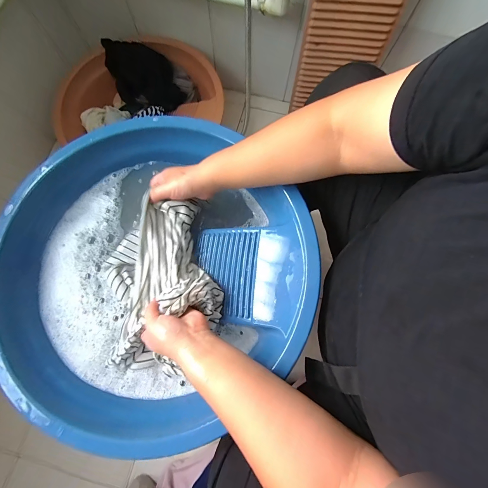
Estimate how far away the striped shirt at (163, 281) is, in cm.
40.7
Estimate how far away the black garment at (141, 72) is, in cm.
84.5
